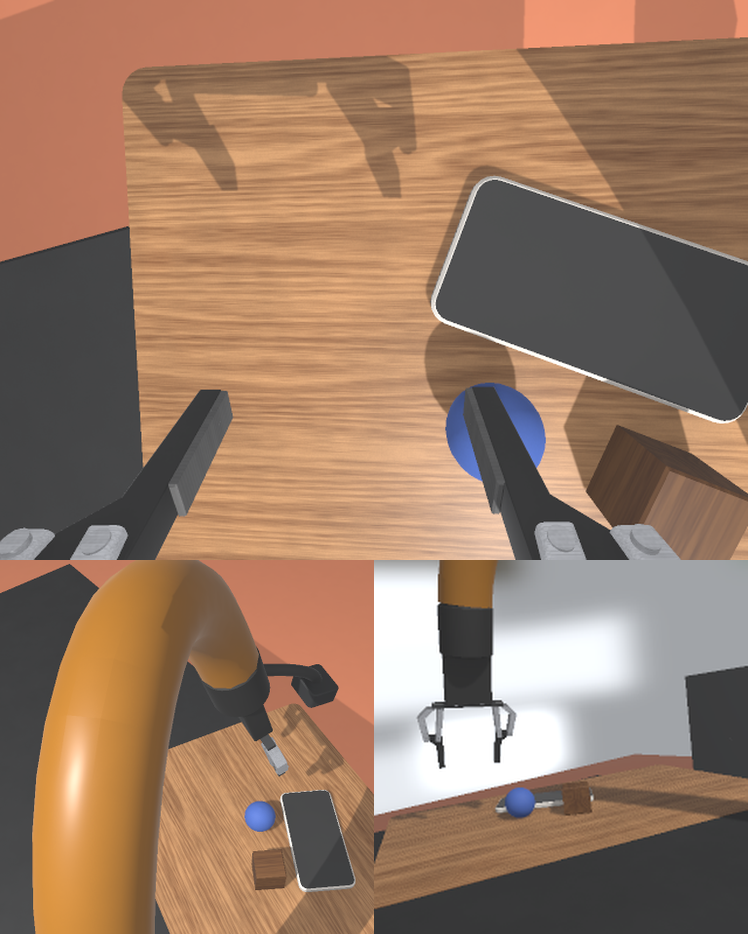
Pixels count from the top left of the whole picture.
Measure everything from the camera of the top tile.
(1) The gripper should point straight at the block. How far must it move in each in-plane direction?
[A] 12.5cm to the right; 6.1cm up
[B] 12.5cm to the right; 6.1cm down
[C] 12.5cm to the left; 6.1cm down
[D] 12.5cm to the left; 6.1cm up
Solution: B
(2) how far left-right is the phone relative to the hand
[A] 11.2cm to the right
[B] 11.2cm to the left
Solution: A
(3) Quick check: fingertips to the block, along the approach axis, how far in centimeters?
Solution: 1.6cm
(4) Estimate the camera's range to the phone.
[A] 12.0cm
[B] 8.3cm
[C] 17.4cm
Solution: C
